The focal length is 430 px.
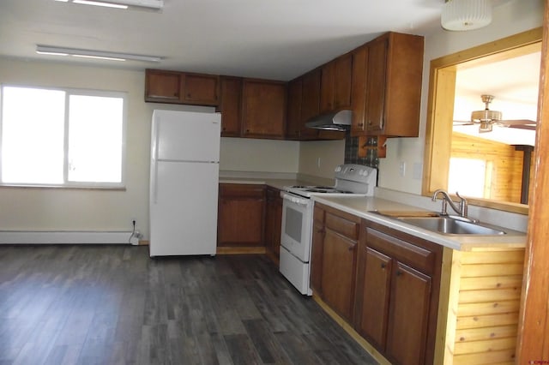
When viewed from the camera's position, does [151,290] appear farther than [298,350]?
Yes

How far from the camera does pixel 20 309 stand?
3154mm

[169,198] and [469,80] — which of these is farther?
[169,198]

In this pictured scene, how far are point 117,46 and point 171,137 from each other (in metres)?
1.08

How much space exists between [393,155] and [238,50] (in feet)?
5.68

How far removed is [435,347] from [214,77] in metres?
4.14

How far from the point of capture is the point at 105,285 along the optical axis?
12.5 ft

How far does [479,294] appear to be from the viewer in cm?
202

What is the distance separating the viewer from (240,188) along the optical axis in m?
5.12

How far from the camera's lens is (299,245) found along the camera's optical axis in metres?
3.81

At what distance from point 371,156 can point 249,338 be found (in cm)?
199

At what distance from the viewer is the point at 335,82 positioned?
4.10 meters

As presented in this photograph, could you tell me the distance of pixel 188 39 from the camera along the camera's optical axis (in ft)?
12.2

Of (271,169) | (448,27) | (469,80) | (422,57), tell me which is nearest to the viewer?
(448,27)

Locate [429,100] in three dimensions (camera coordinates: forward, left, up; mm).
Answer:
(3135, -1122, 594)

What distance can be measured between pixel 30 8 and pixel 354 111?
2.56 meters

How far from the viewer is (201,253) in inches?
193

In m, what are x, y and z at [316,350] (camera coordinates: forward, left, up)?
(2.77, -0.27, -1.07)

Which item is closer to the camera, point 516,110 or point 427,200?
point 427,200

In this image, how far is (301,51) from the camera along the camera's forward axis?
3.97 m

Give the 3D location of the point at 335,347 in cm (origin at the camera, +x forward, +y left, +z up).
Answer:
(282, -40, -108)

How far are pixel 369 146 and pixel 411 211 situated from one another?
1.05 m

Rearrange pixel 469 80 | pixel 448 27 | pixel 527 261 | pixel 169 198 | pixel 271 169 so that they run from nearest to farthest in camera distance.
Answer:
pixel 527 261 < pixel 448 27 < pixel 469 80 < pixel 169 198 < pixel 271 169
